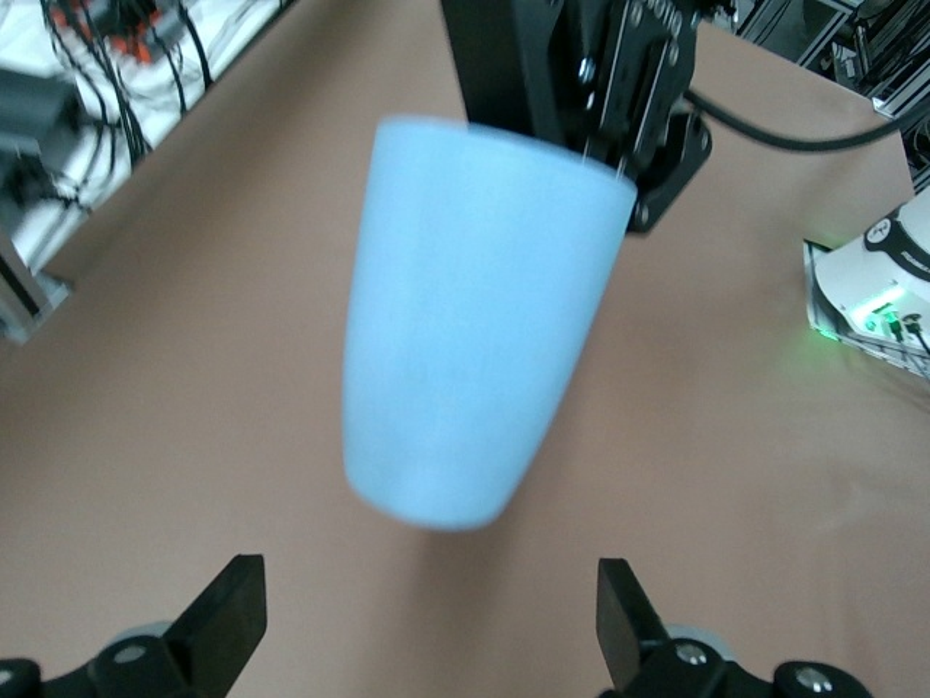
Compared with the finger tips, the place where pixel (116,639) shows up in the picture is lower.
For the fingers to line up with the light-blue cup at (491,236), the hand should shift 1.8 centimeters to the right.
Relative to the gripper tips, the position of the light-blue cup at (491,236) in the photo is higher.
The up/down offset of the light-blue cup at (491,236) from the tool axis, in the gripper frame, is 10.0 centimeters up.
